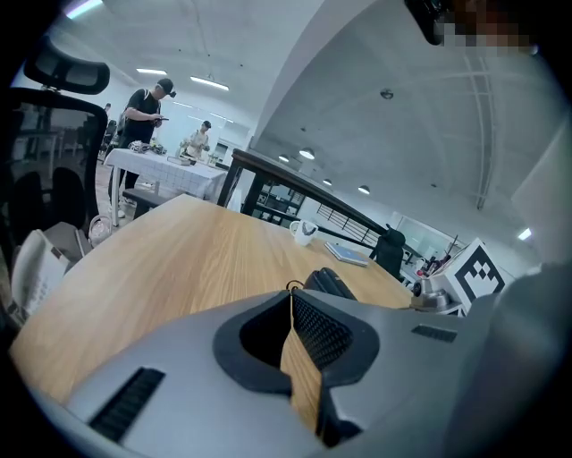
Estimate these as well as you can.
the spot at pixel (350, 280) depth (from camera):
43 cm
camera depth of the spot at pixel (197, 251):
24 cm
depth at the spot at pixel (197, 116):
322 cm
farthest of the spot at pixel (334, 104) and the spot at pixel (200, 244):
the spot at pixel (334, 104)
